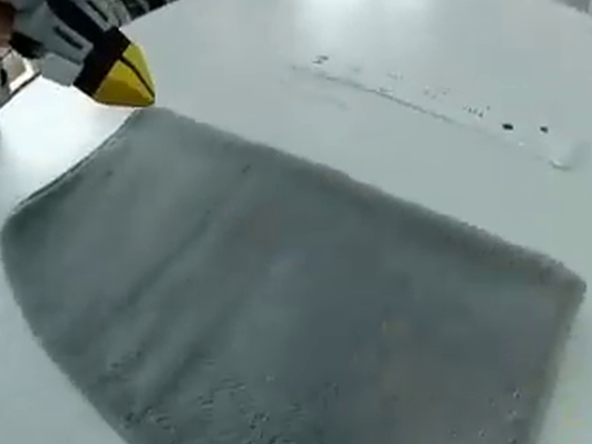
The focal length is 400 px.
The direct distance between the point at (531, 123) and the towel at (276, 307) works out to 10 in.
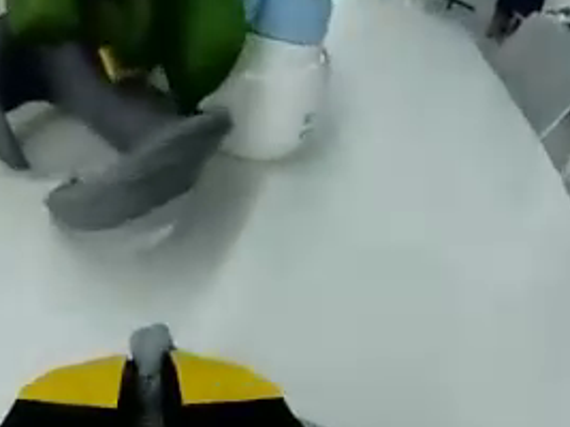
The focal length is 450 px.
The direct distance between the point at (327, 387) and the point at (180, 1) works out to 8 in.
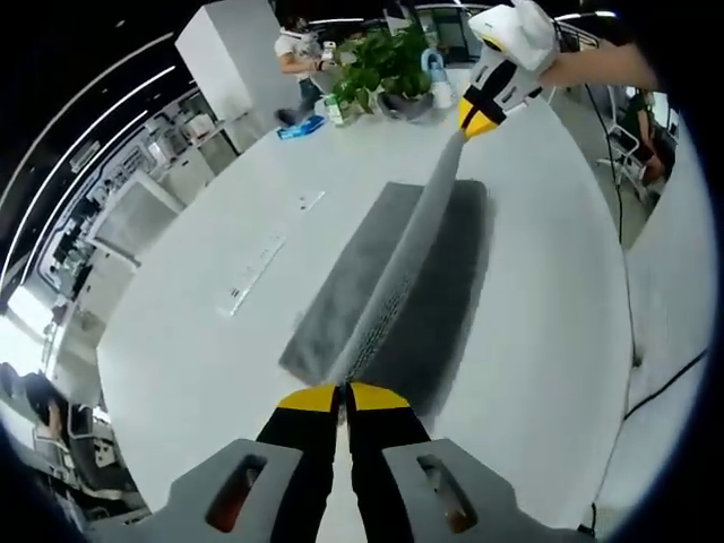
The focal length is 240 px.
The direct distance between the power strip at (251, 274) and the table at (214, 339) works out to 5 in.
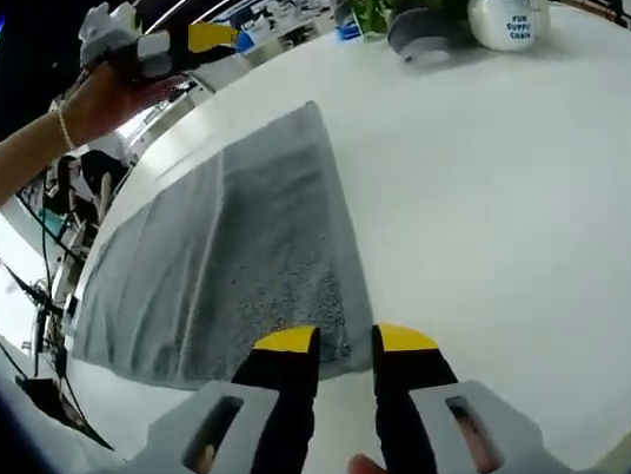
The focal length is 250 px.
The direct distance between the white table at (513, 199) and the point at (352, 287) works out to 5 in.
